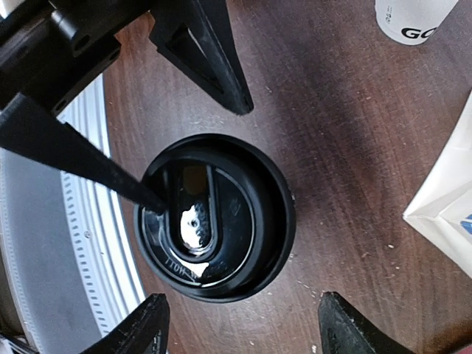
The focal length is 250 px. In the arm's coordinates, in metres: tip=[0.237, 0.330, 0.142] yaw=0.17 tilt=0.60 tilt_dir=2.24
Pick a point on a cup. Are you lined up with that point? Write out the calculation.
Cup: at (408, 21)
Where the gripper would land if it went straight down: (254, 295)
Error right in the image ≈ 0.123 m
Error up in the image ≈ 0.186 m
Image right, in the arm's axes = (cos(yaw), sin(yaw)) = (cos(0.17), sin(0.17)) = (0.986, 0.169)
Image up, in the arm's axes = (-sin(yaw), cos(yaw)) = (-0.169, 0.986)
Move = error right × image right + error up × image up = 0.123 × (0.986, 0.169) + 0.186 × (-0.169, 0.986) = (0.090, 0.204) m
Target = tip + move = (0.237, 0.330) + (0.090, 0.204) = (0.327, 0.534) m
Distance to move = √(0.090² + 0.204²) = 0.223 m
Lined up (within 0.02 m)? 0.223 ≥ 0.02, so no
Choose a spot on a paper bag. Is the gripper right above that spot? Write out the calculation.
Paper bag: at (438, 212)
Where the gripper would land if it went straight down: (254, 295)
Error right in the image ≈ 0.107 m
Error up in the image ≈ 0.033 m
Image right, in the arm's axes = (cos(yaw), sin(yaw)) = (cos(0.17), sin(0.17)) = (0.986, 0.169)
Image up, in the arm's axes = (-sin(yaw), cos(yaw)) = (-0.169, 0.986)
Move = error right × image right + error up × image up = 0.107 × (0.986, 0.169) + 0.033 × (-0.169, 0.986) = (0.100, 0.051) m
Target = tip + move = (0.237, 0.330) + (0.100, 0.051) = (0.337, 0.381) m
Distance to move = √(0.100² + 0.051²) = 0.112 m
Lined up (within 0.02 m)? 0.112 ≥ 0.02, so no
